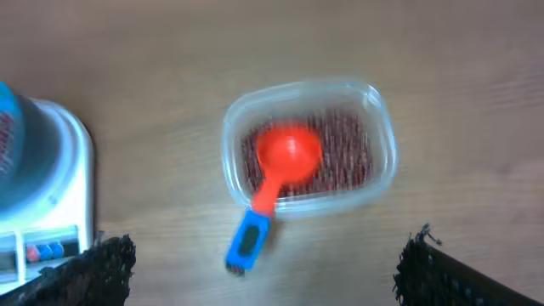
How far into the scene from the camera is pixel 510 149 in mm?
309

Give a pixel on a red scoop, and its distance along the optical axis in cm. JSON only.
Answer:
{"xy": [289, 153], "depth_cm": 29.6}

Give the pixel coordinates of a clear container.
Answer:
(384, 127)

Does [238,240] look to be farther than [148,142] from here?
No

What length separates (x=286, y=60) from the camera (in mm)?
362

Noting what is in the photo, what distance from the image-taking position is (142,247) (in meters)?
0.319

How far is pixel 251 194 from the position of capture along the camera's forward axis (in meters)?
0.276

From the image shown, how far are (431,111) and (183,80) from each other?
315mm

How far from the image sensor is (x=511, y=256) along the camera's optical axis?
28.3 centimetres

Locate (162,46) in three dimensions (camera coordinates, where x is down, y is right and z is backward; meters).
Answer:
(-0.148, -0.150, -0.385)

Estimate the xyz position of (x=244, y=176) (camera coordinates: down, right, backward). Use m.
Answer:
(0.025, -0.026, -0.283)

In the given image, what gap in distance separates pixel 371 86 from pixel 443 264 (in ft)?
0.987

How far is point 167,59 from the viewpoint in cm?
37.9

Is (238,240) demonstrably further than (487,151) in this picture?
No

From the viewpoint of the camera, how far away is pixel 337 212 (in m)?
0.309

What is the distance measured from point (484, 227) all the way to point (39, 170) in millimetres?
471

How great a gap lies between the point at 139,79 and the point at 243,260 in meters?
0.289

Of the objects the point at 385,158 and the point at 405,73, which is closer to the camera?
the point at 385,158

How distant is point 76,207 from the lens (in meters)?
0.315
